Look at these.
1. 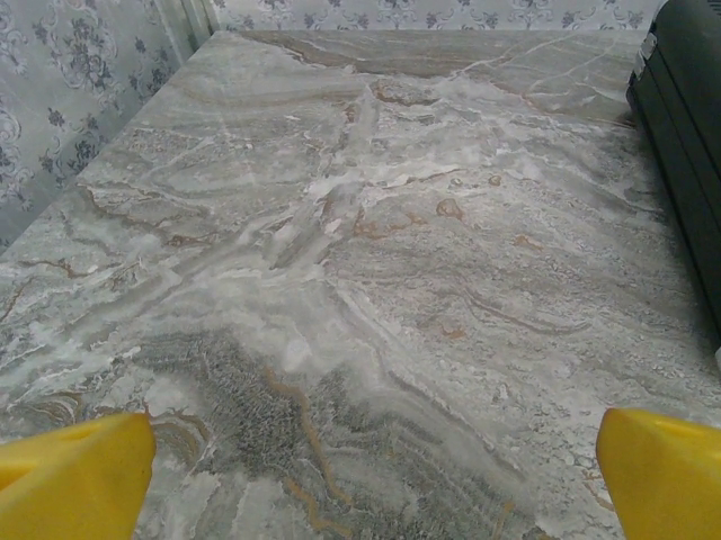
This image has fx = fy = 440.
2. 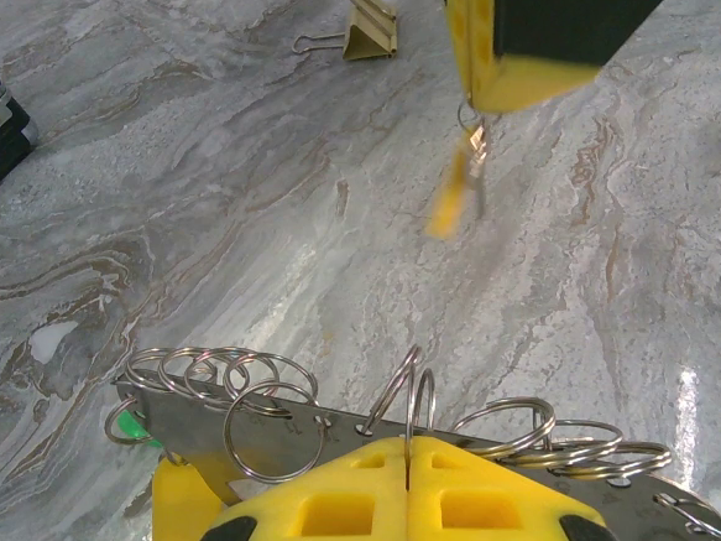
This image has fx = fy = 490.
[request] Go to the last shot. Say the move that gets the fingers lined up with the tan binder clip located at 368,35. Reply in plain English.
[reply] Getting the TCP in line with the tan binder clip located at 368,35 takes 2.3 centimeters to the left and 8.2 centimeters up.
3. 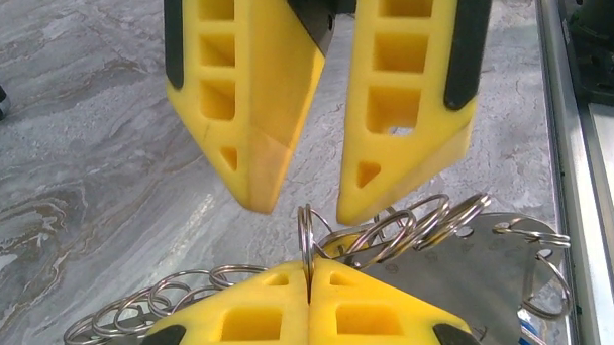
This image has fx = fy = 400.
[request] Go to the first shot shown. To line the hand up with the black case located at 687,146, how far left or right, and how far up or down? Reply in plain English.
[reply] The gripper is lined up with the black case located at 687,146 once it moves 13.6 centimeters to the right and 3.9 centimeters up.
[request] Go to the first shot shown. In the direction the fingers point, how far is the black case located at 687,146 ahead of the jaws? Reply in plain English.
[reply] Looking down the gripper's axis, the fingertips are behind the black case located at 687,146 by 12.6 centimeters.
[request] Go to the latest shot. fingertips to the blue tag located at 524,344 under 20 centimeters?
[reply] yes
